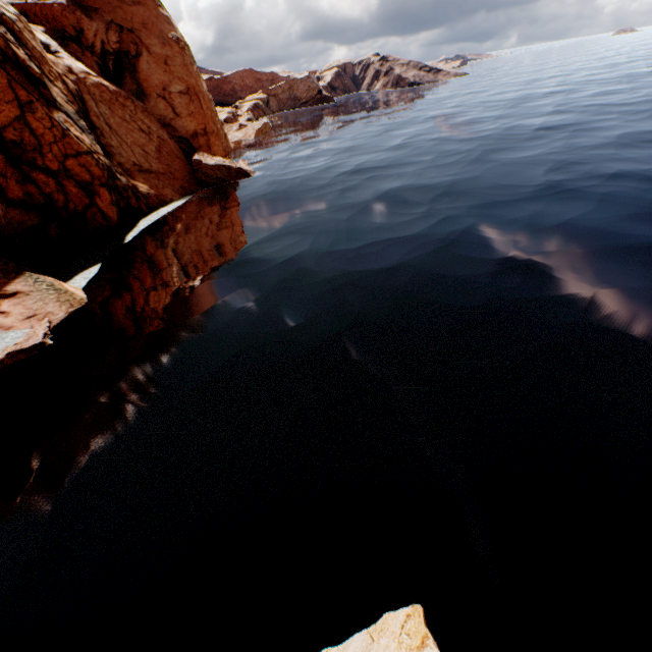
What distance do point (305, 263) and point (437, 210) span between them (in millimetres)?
8925

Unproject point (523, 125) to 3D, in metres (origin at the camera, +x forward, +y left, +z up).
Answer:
(34.09, -20.62, 20.94)

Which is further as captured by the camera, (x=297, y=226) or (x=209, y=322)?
(x=297, y=226)

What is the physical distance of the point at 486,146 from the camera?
29.6 m

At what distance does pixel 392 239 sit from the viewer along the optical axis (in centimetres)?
1667

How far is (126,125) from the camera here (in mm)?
27594

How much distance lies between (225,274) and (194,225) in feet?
30.7

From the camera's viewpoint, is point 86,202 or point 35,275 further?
point 86,202

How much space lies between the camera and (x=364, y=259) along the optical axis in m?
15.4

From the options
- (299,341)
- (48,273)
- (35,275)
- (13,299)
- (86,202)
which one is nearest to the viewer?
(299,341)

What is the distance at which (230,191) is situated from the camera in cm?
2956

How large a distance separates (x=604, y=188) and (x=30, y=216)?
110 feet

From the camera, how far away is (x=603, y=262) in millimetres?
12539

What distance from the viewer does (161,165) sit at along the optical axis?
96.8ft

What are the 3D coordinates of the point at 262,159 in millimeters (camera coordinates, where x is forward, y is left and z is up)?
(39906, 7794, 20390)

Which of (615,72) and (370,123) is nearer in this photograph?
(370,123)

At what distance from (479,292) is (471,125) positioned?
36.3 meters

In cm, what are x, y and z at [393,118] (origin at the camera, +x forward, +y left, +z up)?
(5216, -1084, 3317)

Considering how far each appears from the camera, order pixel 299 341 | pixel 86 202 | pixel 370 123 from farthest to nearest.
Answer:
pixel 370 123 → pixel 86 202 → pixel 299 341

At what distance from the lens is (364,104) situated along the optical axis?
79188 millimetres

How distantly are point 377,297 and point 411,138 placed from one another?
33080 millimetres

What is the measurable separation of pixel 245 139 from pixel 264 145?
11728 millimetres

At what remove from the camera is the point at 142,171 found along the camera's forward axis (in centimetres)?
2747
